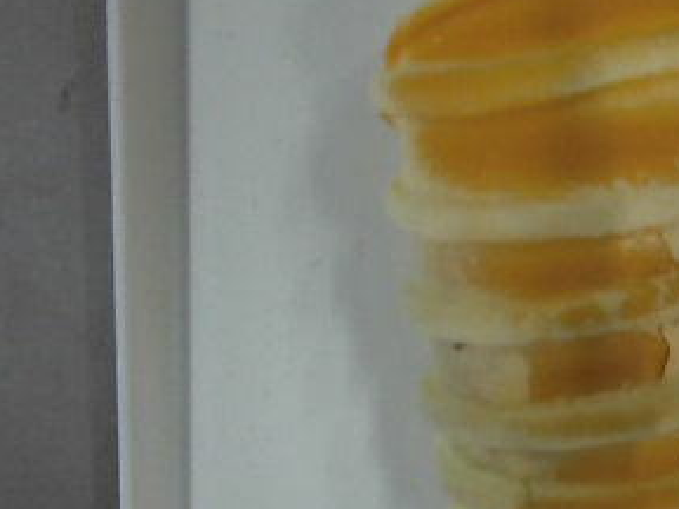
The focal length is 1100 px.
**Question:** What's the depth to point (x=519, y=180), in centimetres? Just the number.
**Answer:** 17.0

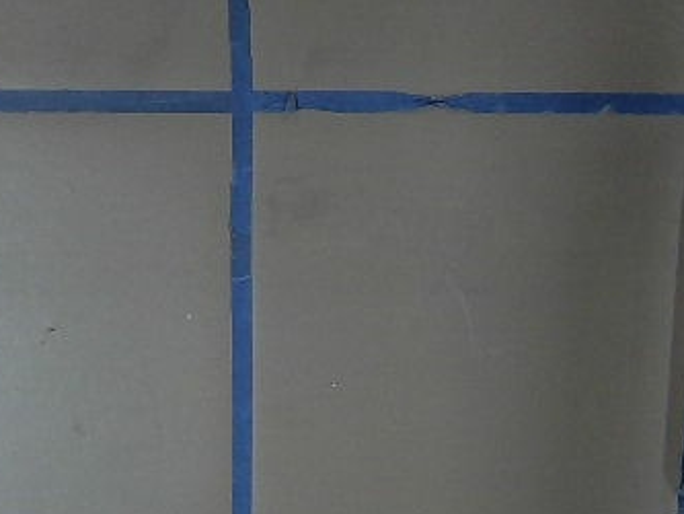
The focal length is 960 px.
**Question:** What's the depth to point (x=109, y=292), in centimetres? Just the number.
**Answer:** 46.5

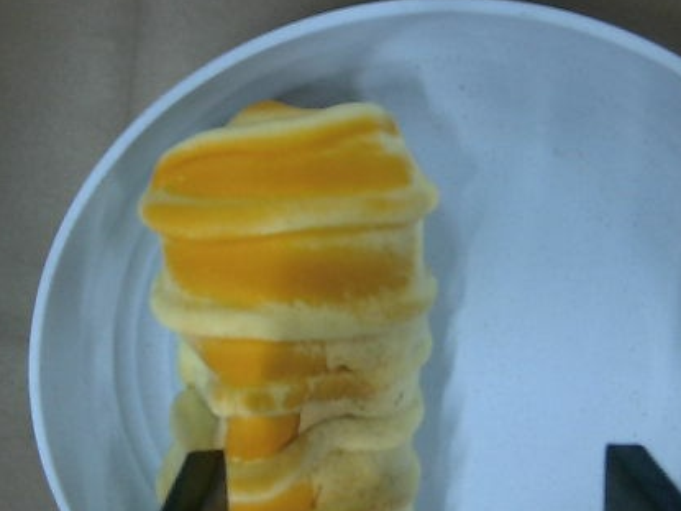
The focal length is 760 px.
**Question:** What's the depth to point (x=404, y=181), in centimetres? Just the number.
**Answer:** 16.1

